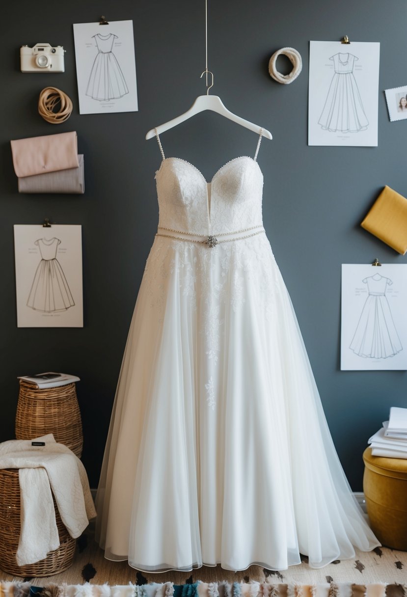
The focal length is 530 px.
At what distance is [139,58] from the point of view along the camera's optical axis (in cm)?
260

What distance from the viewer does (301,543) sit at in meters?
2.23

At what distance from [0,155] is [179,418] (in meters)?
1.60

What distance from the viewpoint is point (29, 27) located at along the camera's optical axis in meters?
2.60

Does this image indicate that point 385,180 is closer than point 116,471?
No

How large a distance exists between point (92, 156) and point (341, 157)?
124 centimetres

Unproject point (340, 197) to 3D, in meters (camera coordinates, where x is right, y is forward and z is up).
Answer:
(0.69, 2.68, 0.51)

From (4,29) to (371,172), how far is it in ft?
6.33

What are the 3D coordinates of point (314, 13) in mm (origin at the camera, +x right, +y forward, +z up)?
(539, 2596, 1386)

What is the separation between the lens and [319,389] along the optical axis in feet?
8.95

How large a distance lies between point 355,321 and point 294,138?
0.96 meters

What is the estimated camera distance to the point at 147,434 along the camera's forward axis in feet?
6.80

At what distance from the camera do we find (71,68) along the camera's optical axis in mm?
2619

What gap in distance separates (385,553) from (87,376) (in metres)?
1.61

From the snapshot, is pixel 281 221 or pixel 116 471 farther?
pixel 281 221

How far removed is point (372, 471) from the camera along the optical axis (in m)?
2.40

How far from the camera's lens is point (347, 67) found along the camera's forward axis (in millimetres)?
2609

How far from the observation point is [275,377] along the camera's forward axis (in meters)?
2.19

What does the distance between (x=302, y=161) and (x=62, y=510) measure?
193 centimetres

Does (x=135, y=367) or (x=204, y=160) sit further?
(x=204, y=160)

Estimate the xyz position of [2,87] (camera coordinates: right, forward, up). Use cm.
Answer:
(-98, 262, 103)
